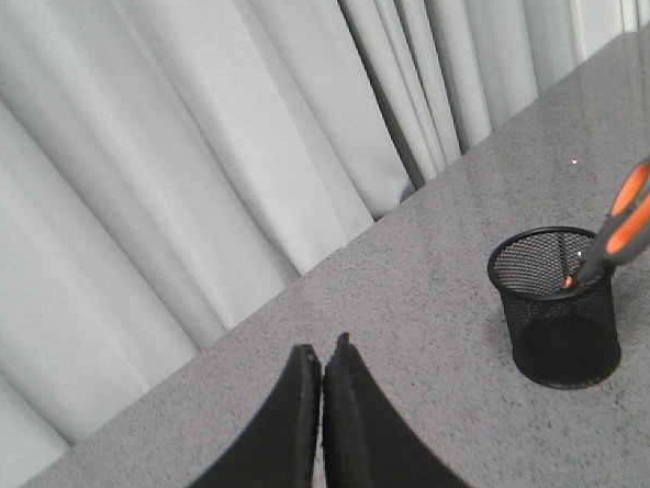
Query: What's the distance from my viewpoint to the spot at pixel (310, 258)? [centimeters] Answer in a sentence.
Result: The spot at pixel (310, 258) sits 68.3 centimeters from the camera.
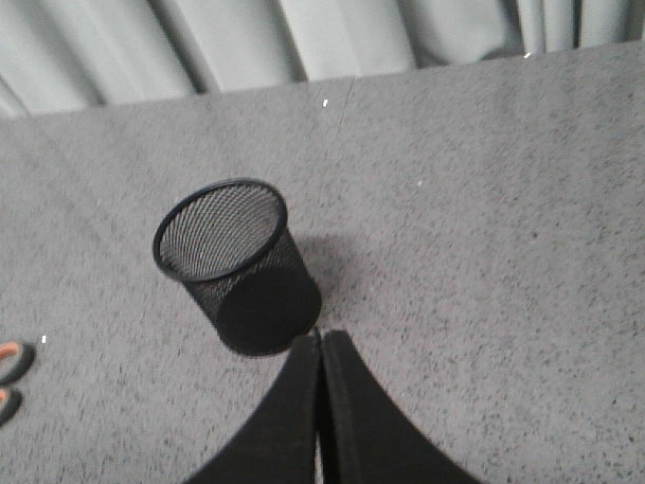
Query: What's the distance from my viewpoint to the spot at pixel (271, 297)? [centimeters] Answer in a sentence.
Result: The spot at pixel (271, 297) sits 33.3 centimeters from the camera.
